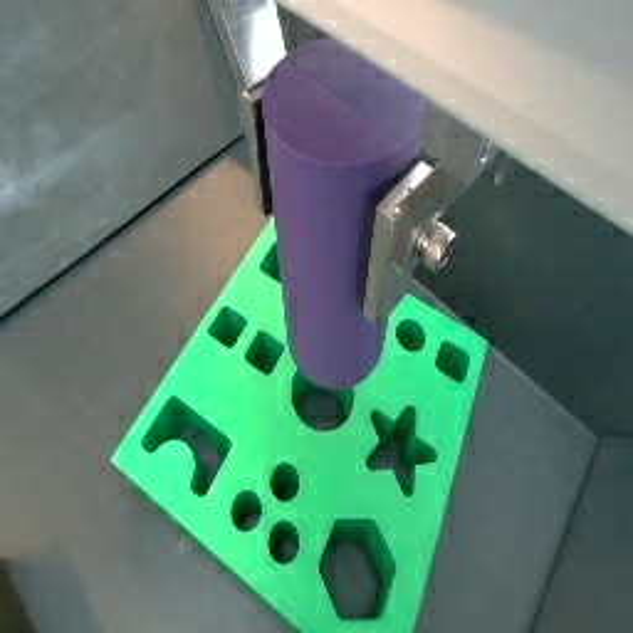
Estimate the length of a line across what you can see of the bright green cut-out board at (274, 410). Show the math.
True size ≈ 22.7 cm
Edges: (182, 352), (441, 516)
Size in pixels = √((441 − 182)² + (516 − 352)²) = 307 px
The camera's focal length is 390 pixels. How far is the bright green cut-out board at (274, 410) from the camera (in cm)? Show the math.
Distance from the camera = focal length × true size ÷ size in pixels = 390 × 22.7 ÷ 307 = 28.8 cm
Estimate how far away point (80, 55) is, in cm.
43.0
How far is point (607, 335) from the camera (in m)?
0.326
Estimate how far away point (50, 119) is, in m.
0.415
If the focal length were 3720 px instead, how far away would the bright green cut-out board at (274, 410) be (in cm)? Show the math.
Distance from the camera = focal length × true size ÷ size in pixels = 3720 × 22.7 ÷ 307 = 275.1 cm
